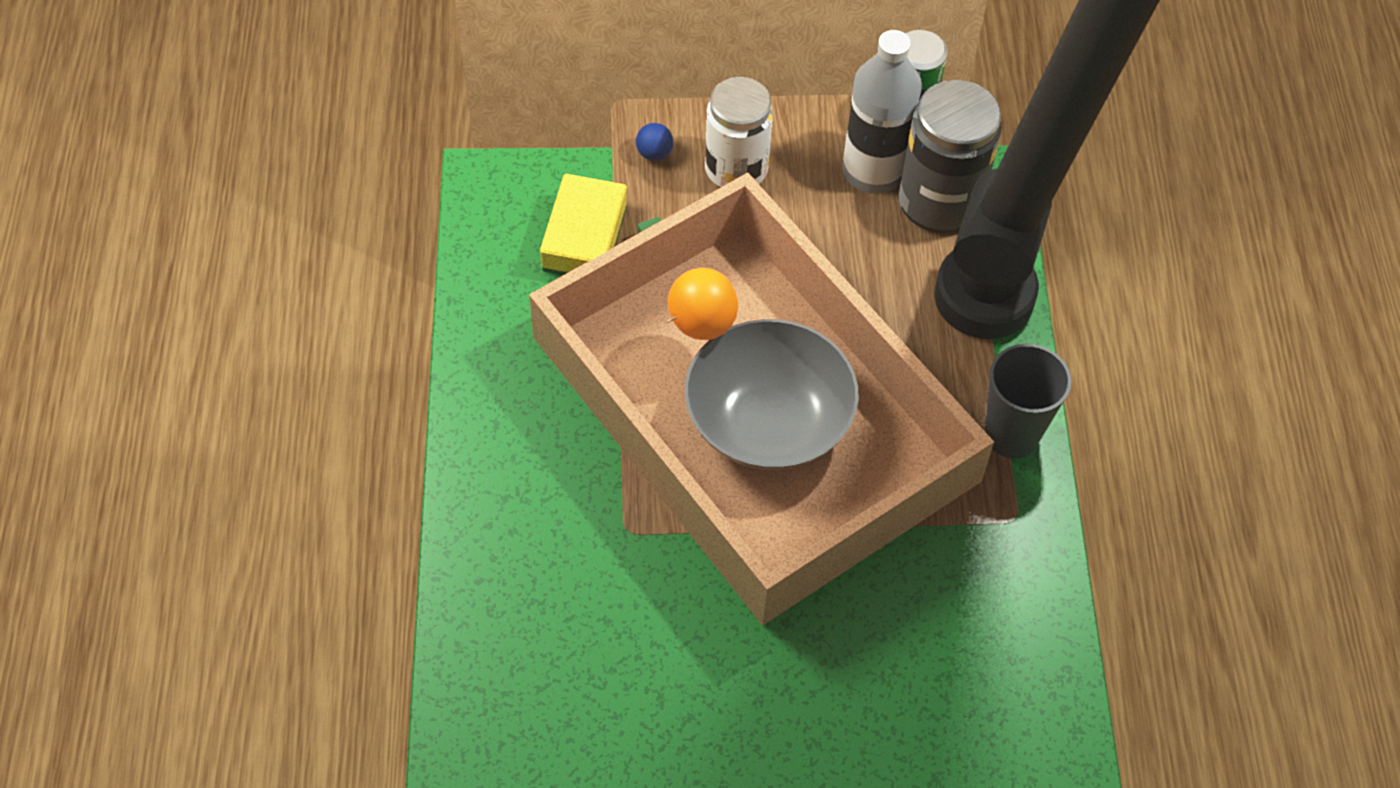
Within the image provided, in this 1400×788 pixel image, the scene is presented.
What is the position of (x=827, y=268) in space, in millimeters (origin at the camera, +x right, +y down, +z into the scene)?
(124, -122, 1812)

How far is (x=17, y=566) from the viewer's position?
2574mm

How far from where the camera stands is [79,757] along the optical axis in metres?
2.432

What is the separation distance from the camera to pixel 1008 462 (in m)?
1.790

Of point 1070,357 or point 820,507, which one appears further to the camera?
point 1070,357

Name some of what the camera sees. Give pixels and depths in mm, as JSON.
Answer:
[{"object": "cup", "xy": [1026, 388], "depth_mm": 1783}]

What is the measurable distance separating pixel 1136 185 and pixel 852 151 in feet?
3.871

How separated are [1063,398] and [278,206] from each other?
1.583 m

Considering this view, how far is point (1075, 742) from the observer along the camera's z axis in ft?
5.391

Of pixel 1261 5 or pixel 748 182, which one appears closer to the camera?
pixel 748 182

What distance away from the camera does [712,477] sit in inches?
69.69

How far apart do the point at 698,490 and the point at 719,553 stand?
0.062 meters

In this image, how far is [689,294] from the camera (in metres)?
1.750

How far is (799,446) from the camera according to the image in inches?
70.23

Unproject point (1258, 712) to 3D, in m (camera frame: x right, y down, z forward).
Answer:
(0.747, 0.426, 2.503)

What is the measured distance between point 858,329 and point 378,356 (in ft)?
3.760

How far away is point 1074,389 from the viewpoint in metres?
2.766

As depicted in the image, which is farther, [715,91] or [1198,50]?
[1198,50]
